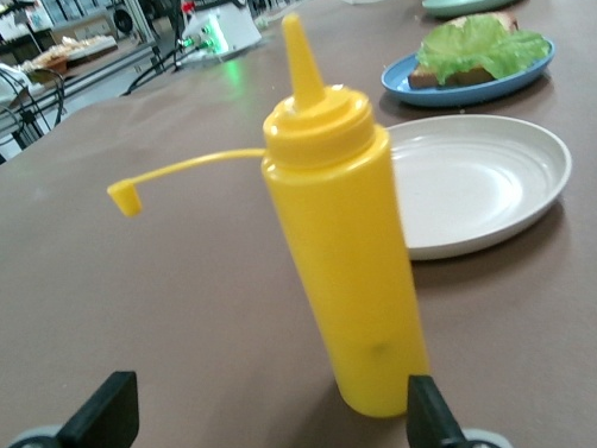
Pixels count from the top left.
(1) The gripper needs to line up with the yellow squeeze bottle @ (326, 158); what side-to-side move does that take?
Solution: 0.017 metres to the right.
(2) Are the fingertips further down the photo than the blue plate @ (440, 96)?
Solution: Yes.
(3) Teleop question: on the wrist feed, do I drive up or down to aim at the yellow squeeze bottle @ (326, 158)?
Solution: Up.
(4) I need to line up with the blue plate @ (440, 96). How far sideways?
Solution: 0.157 metres to the right.
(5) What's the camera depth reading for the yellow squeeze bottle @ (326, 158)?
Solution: 0.146 metres.
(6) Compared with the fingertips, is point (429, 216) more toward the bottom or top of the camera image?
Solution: Top.
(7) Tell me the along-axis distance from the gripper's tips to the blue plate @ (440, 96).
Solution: 0.346 metres.
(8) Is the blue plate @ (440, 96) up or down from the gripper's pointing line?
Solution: Up.
